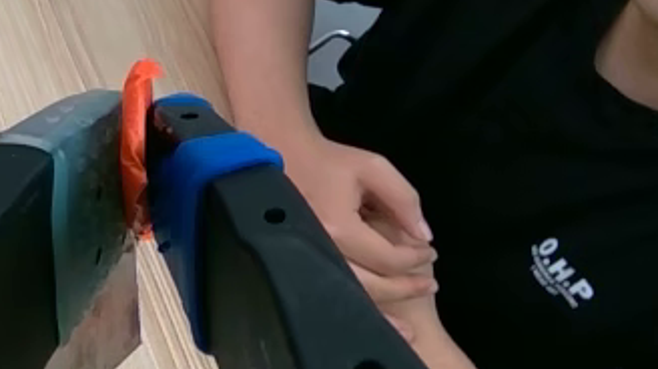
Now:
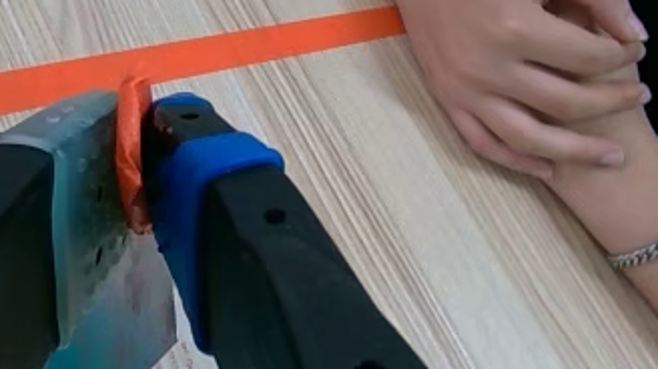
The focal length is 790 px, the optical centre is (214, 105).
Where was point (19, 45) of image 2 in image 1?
out of view
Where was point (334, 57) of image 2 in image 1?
hidden
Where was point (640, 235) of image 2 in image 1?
out of view
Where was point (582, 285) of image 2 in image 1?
out of view
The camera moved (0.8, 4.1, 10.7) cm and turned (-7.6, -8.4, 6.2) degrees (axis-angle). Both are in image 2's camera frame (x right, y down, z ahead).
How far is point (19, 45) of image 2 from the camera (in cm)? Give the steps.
Match in image 1: out of view, so can't triangulate
Depth ≈ 34.4 cm
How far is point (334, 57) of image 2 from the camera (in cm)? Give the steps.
Match in image 1: hidden, so can't triangulate
Depth ≈ 41.9 cm
